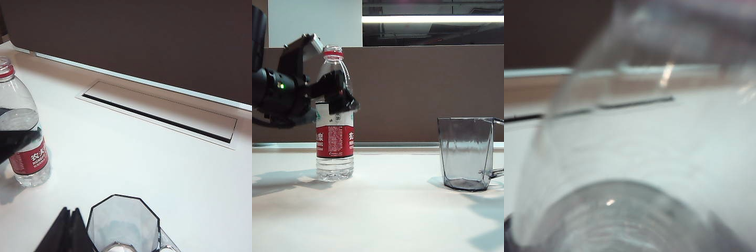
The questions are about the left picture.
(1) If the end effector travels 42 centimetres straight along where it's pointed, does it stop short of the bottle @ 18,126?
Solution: Nope
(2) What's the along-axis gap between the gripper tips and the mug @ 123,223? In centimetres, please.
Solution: 14.1
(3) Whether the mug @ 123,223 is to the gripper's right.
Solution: Yep
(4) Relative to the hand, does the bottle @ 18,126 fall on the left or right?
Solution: left
